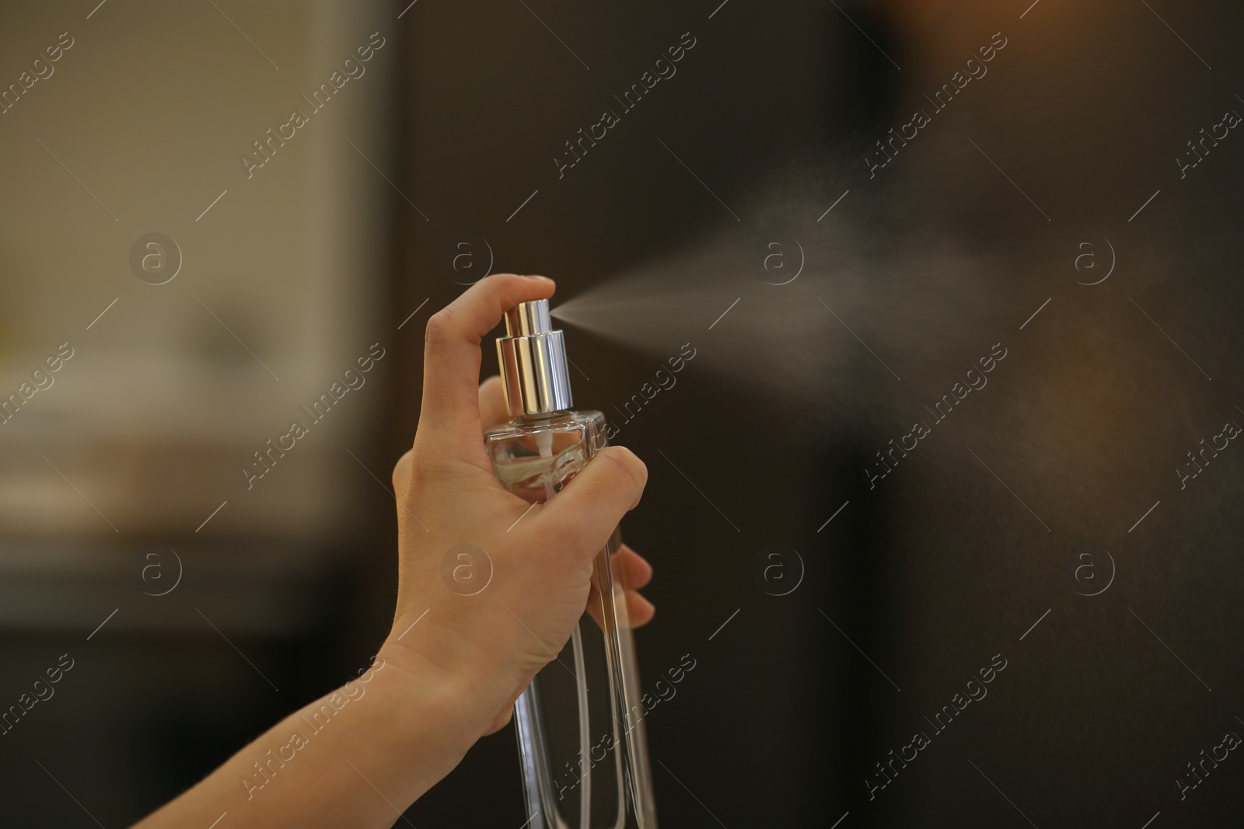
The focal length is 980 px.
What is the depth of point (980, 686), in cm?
31.3
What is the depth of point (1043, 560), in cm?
30.7
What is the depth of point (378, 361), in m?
0.350
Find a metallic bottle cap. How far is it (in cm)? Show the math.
Pixel: (532, 360)
Edges: (524, 302), (540, 412)
Size in the image = √((540 − 524)² + (412 − 302)²) = 111 px
True size ≈ 3.1 cm
Depth = focal length × true size ÷ size in the image = 980 × 3.1 ÷ 111 = 27.4 cm
